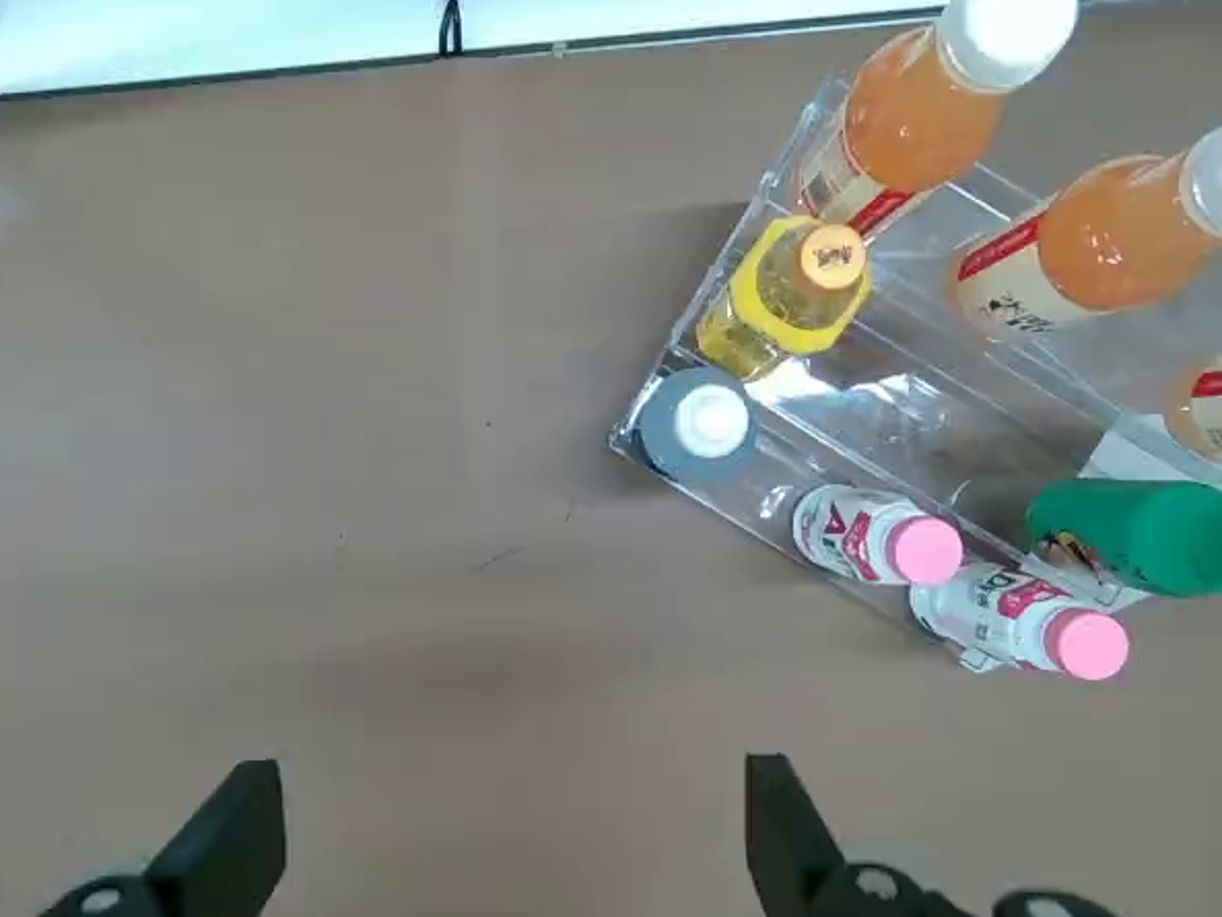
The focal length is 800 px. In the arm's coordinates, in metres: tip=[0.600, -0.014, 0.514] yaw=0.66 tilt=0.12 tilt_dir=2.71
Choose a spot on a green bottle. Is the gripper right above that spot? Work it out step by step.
Green bottle: at (1150, 532)
Spot straight below the gripper: (592, 543)
Offset right in the image ≈ 0.312 m
Offset up in the image ≈ 0.021 m
Image right, in the arm's axes = (cos(yaw), sin(yaw)) = (cos(0.66), sin(0.66)) = (0.790, 0.613)
Image up, in the arm's axes = (-sin(yaw), cos(yaw)) = (-0.613, 0.790)
Move = offset right × image right + offset up × image up = 0.312 × (0.790, 0.613) + 0.021 × (-0.613, 0.790) = (0.234, 0.208) m
New position = tip + move = (0.600, -0.014) + (0.234, 0.208) = (0.834, 0.194) m
Distance to move = √(0.234² + 0.208²) = 0.313 m
Lined up (within 0.02 m)? 0.313 ≥ 0.02, so no
